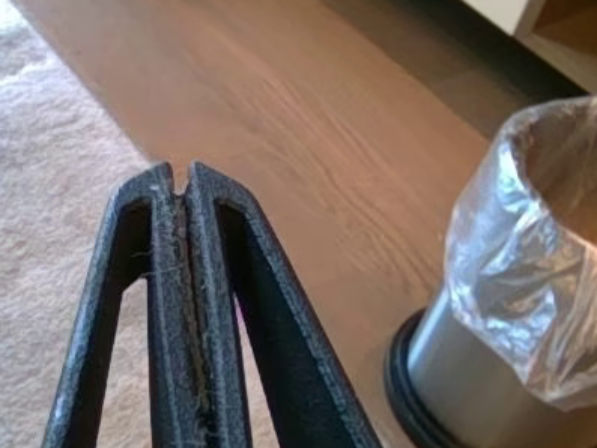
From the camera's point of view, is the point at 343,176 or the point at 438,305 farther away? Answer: The more distant is the point at 343,176.
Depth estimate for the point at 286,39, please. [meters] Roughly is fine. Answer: Close to 1.4 m.
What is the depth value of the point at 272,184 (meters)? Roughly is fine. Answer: Maybe 1.2 m.
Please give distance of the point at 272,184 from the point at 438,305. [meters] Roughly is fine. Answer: Around 0.3 m, point to point.
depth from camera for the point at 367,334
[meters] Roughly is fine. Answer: It's about 1.1 m away.
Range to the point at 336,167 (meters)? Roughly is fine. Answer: It's 1.3 m away.
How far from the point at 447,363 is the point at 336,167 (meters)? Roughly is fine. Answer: The distance is about 0.4 m.
